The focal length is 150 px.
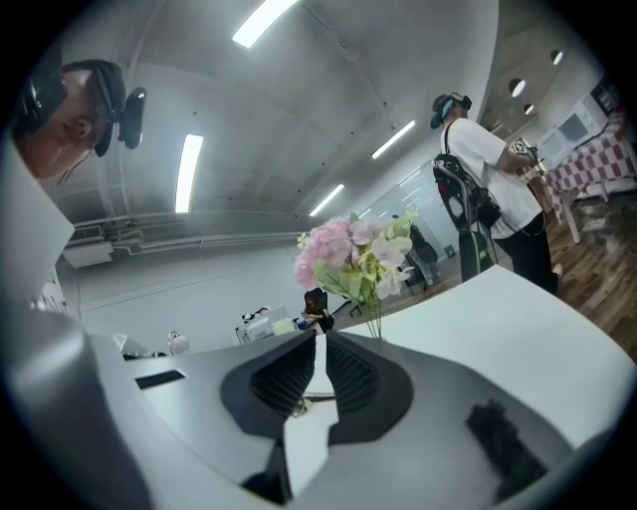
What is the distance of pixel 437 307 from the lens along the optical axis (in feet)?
1.291

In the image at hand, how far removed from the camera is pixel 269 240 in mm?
4112

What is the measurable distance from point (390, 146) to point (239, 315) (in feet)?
19.384

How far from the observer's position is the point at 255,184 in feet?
10.482

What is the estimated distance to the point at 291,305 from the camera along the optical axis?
3.699 m

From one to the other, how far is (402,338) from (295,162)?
3.793 meters

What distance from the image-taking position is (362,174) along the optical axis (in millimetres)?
4335

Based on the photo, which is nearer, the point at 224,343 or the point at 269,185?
the point at 224,343

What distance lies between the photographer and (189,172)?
1326 mm

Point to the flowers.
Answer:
(353, 255)

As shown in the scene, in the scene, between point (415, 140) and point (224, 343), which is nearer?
point (224, 343)

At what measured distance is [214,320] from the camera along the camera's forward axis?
240.7 cm

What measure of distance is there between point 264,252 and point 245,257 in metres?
0.573

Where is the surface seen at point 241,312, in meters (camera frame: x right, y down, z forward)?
(-1.645, 1.217, 2.837)

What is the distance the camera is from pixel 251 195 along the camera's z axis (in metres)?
3.432

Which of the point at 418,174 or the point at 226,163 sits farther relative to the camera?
the point at 418,174

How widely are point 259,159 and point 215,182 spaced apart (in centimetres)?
101.7

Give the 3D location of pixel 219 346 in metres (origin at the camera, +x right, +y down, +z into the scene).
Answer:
(-1.858, 1.702, 2.228)
